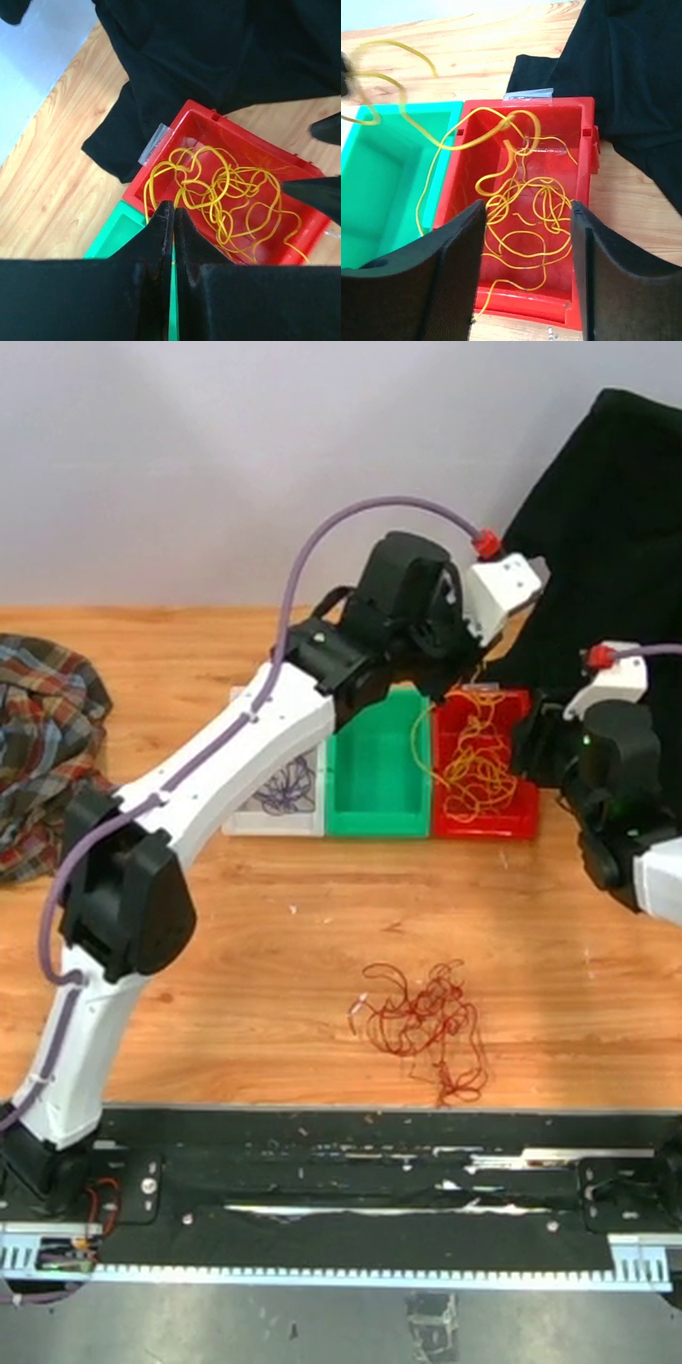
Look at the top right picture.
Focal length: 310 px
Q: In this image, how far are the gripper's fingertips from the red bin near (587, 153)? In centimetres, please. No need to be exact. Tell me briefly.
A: Around 10 cm, I'd say.
